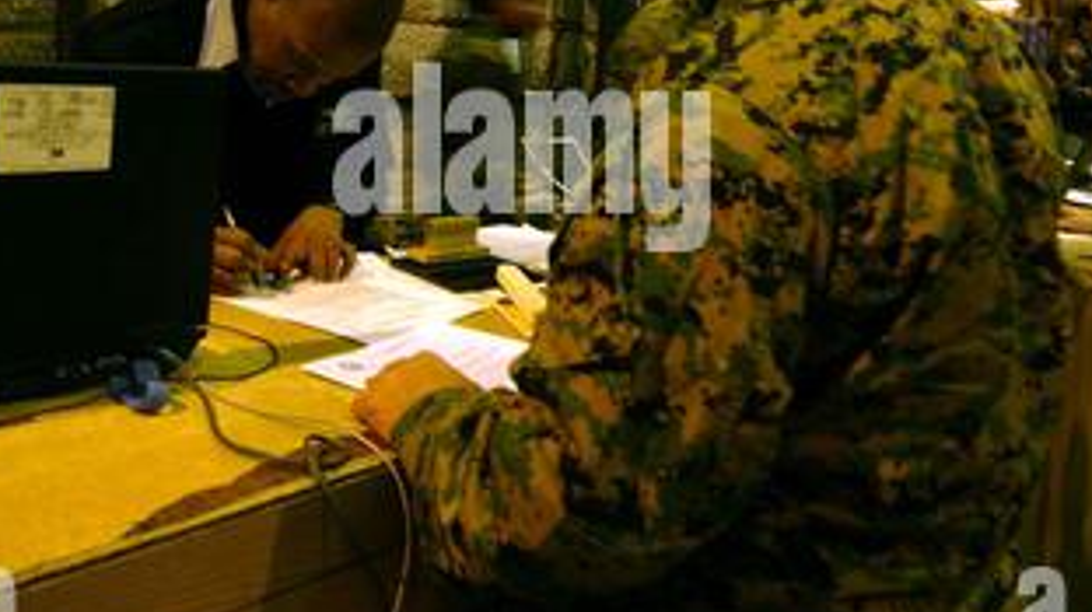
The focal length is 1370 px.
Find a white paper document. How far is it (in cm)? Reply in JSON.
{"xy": [362, 302], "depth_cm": 140.1}
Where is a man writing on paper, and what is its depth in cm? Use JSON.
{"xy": [271, 85], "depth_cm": 168.4}
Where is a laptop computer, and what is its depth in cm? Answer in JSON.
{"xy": [8, 232], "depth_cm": 99.6}
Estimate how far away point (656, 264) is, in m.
0.838
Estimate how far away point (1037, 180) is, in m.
0.918
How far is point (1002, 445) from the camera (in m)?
0.918
